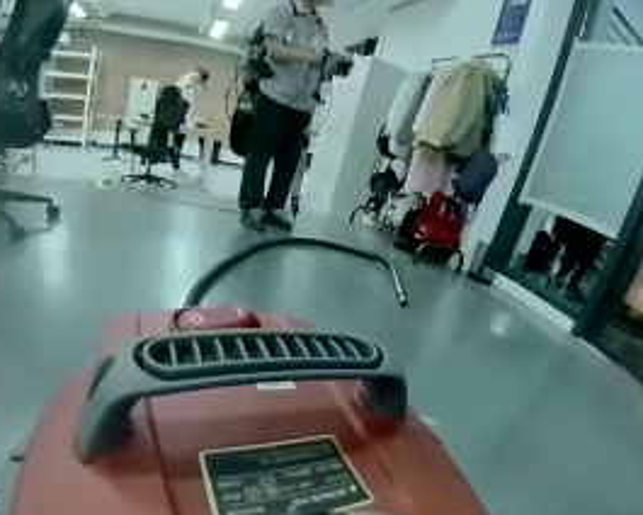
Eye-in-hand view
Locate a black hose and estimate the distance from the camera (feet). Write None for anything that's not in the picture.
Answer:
(292, 241), 6.3 ft
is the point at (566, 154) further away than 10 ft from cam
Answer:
No.
